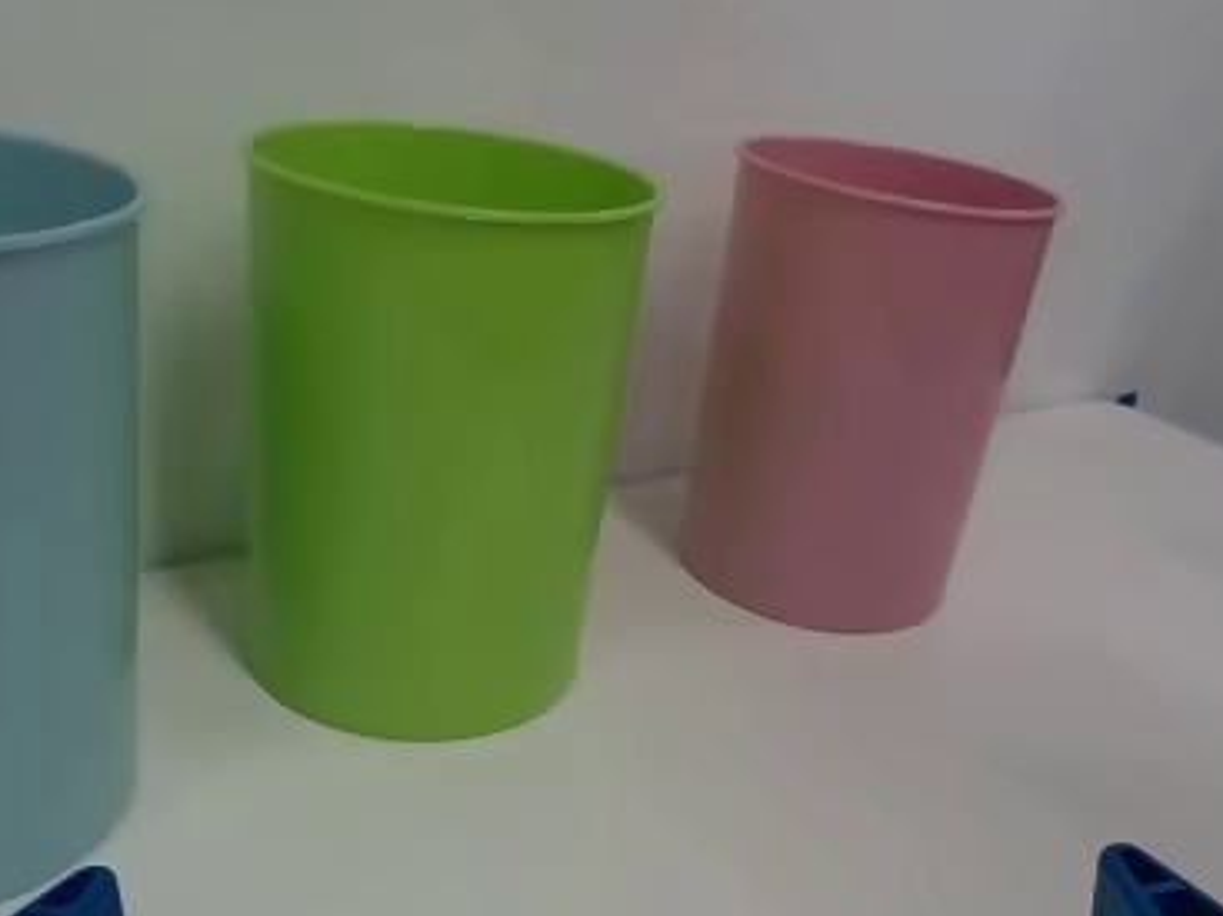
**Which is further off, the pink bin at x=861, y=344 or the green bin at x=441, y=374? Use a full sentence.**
Ranking the pink bin at x=861, y=344 and the green bin at x=441, y=374 by depth, the farther comes out as the pink bin.

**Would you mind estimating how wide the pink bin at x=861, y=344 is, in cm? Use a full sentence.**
The width of the pink bin at x=861, y=344 is 13.7 cm.

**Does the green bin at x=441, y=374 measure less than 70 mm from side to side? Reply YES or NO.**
NO

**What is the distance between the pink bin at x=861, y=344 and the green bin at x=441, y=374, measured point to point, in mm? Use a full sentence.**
The distance separating the pink bin at x=861, y=344 and the green bin at x=441, y=374 is roughly 216 mm.

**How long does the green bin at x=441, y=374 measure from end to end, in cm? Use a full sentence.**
The physical length of the green bin at x=441, y=374 comes to roughly 25.6 cm.

